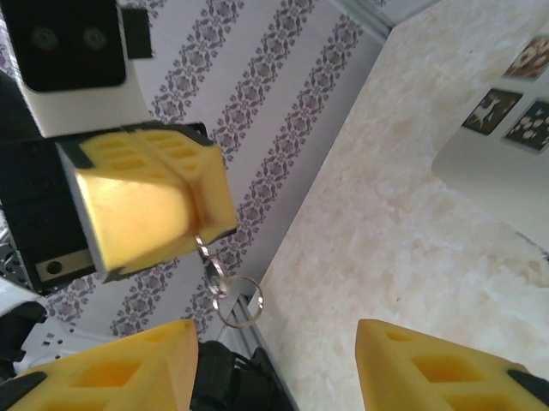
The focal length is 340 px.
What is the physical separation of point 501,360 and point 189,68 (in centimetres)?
75.1

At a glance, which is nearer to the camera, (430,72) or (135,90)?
(135,90)

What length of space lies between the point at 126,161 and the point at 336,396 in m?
0.39

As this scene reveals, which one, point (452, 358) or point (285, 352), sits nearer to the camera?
point (452, 358)

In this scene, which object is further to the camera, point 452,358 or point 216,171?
point 216,171

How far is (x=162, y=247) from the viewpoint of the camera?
0.10 metres

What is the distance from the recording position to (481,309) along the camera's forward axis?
11.74 inches

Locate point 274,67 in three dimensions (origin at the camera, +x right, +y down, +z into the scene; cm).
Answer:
(-0.1, -32.0, 75.8)

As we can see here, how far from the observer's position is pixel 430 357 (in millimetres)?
71

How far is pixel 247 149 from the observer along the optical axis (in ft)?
2.52

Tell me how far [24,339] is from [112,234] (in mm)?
417

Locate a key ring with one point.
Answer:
(215, 281)

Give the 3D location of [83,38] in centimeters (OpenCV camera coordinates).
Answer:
(-8.0, -7.2, 14.0)

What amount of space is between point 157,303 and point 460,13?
805 millimetres

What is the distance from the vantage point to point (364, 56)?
818 millimetres

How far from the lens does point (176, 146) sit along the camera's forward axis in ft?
0.42

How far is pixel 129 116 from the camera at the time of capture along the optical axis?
163mm

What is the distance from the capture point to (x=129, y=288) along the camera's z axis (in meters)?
0.73
